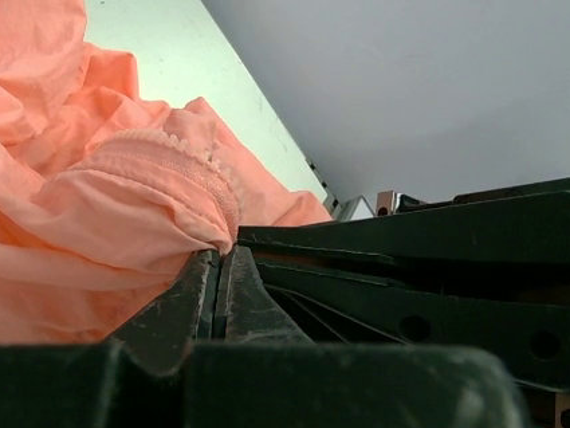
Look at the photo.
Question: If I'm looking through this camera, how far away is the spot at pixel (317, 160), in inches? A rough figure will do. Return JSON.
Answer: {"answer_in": 30}

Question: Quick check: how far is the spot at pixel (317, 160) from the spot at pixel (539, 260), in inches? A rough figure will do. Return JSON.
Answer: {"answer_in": 24}

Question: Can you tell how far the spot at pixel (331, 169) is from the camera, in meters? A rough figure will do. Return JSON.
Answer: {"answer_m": 0.75}

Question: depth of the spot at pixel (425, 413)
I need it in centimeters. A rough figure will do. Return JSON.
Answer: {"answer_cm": 3}

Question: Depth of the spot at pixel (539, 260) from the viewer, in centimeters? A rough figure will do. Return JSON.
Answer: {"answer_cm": 15}

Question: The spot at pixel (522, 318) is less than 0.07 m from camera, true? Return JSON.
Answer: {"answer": false}

